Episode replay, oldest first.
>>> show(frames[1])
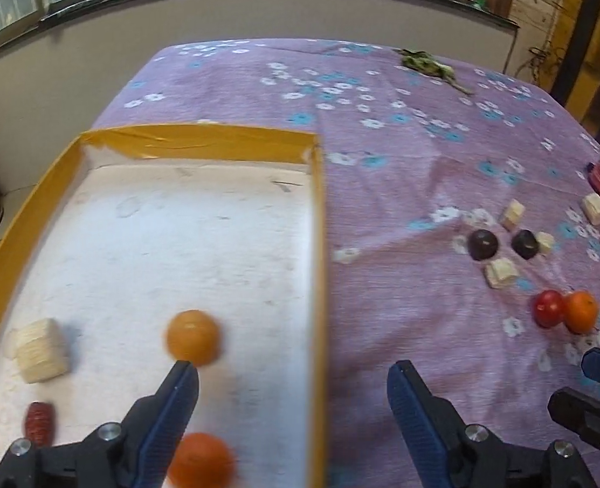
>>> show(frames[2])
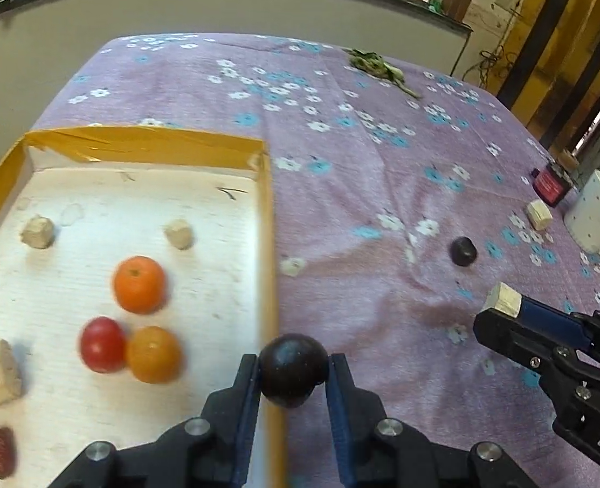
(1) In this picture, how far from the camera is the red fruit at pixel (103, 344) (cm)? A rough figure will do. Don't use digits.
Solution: fifteen centimetres
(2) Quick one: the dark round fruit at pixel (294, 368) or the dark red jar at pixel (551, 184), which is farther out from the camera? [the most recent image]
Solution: the dark red jar
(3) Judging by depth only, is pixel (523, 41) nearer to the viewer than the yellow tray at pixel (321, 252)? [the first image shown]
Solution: no
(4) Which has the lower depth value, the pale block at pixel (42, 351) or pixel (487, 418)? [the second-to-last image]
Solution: the pale block at pixel (42, 351)
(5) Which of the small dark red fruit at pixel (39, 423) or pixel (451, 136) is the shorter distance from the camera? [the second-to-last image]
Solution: the small dark red fruit at pixel (39, 423)
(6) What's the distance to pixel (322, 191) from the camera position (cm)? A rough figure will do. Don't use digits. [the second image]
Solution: thirty centimetres
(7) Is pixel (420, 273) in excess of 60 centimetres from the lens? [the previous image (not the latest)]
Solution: no
